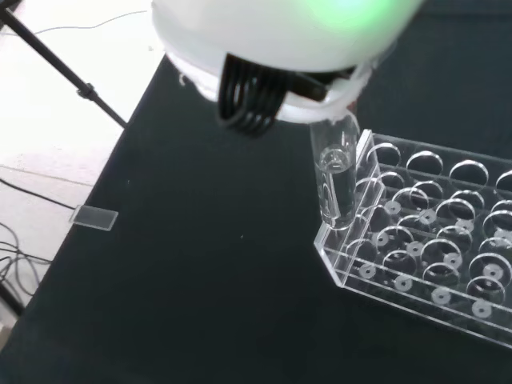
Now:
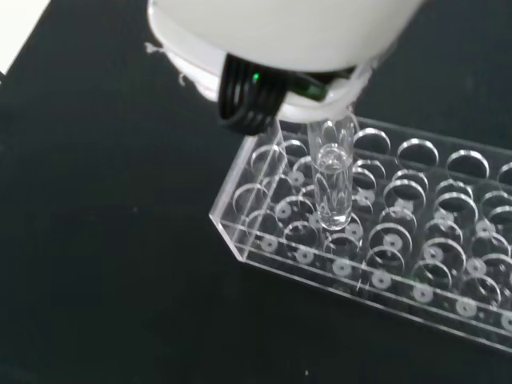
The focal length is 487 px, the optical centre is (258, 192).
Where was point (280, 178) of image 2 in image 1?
[377, 208]
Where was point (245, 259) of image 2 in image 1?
[344, 285]
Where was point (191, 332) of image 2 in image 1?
[295, 350]
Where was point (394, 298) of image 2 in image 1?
[495, 327]
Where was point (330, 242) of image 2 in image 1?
[429, 269]
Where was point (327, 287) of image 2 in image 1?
[426, 315]
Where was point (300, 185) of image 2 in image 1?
[397, 214]
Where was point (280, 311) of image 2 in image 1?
[379, 335]
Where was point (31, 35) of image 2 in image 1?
[153, 83]
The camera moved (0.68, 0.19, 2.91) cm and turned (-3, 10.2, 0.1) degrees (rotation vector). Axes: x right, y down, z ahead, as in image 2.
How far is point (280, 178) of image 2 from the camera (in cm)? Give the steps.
Same point in image 1: (377, 208)
Lens distortion: small
Without the rotation = (377, 208) rotated by (3, -10.2, -0.1) degrees = (288, 182)
Shift in x = 288 - 280 = 8 px, too small to triangulate
Depth ≈ 32.5 cm
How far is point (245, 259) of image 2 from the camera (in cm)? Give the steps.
Same point in image 1: (344, 285)
Lens distortion: small
Without the rotation = (344, 285) rotated by (3, -10.2, -0.1) degrees = (256, 257)
Shift in x = 256 - 245 = 11 px
Pixels from centre = 256 - 258 = -2 px
Depth = (focal length * move right - pixels from centre * move ahead) / shift = (487 * 0.68 - (-2) * 2.91) / 11 = (331.16 - (-5.82)) / 11 = 336.98 / 11 = 30.6 cm
